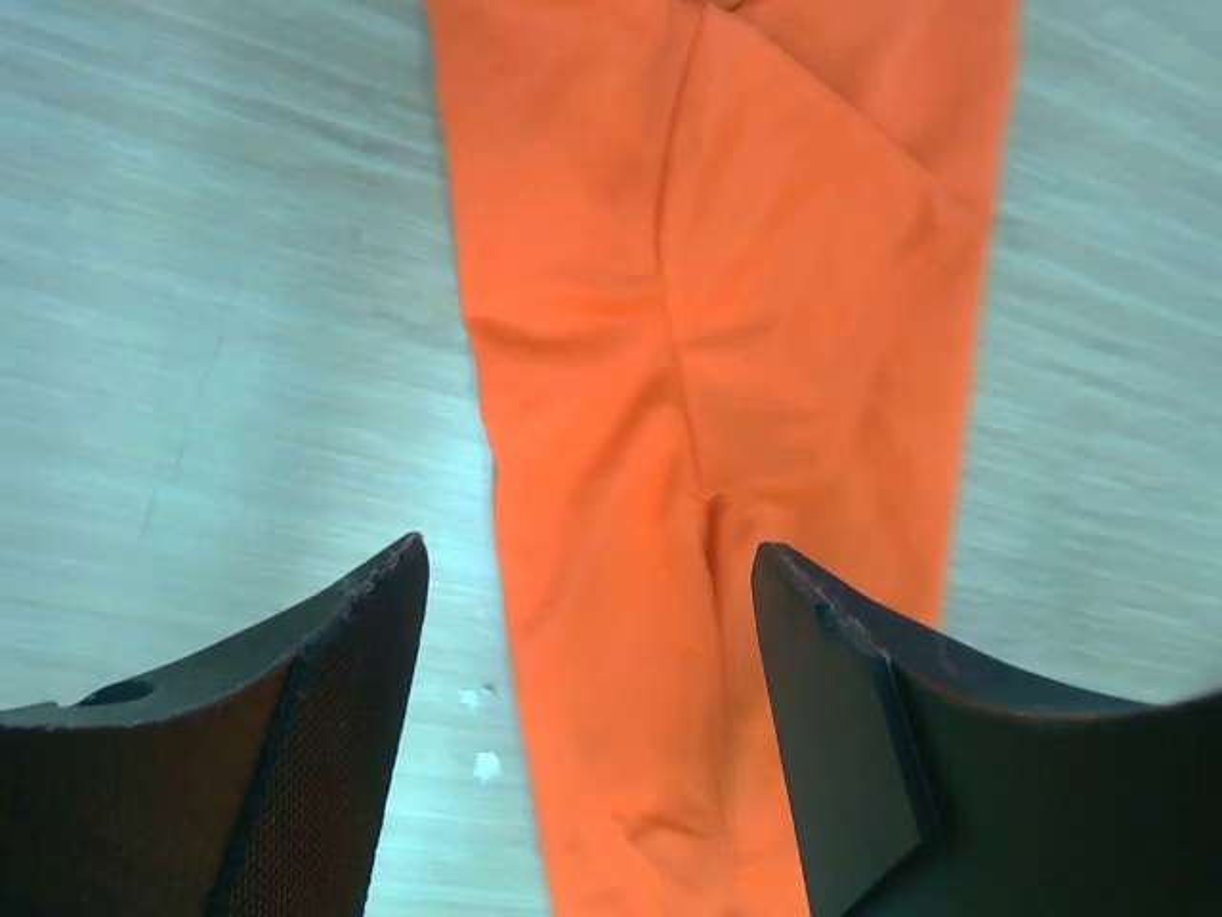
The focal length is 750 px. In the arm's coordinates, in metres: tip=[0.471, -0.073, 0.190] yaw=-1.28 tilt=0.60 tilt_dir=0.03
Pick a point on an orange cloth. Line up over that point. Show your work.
Orange cloth: at (722, 211)
Where the gripper would land: (528, 386)
Gap right in the image ≈ 0.078 m
Gap up in the image ≈ 0.069 m
Image right, in the arm's axes = (cos(yaw), sin(yaw)) = (cos(-1.28), sin(-1.28)) = (0.287, -0.958)
Image up, in the arm's axes = (-sin(yaw), cos(yaw)) = (0.958, 0.287)
Move = gap right · image right + gap up · image up = 0.078 · (0.287, -0.958) + 0.069 · (0.958, 0.287) = (0.088, -0.055) m
New position = tip + move = (0.471, -0.073) + (0.088, -0.055) = (0.559, -0.128) m
Length of the move = √(0.088² + (-0.055)²) = 0.104 m
Lined up before the move (within 0.02 m)? 0.104 ≥ 0.02, so no
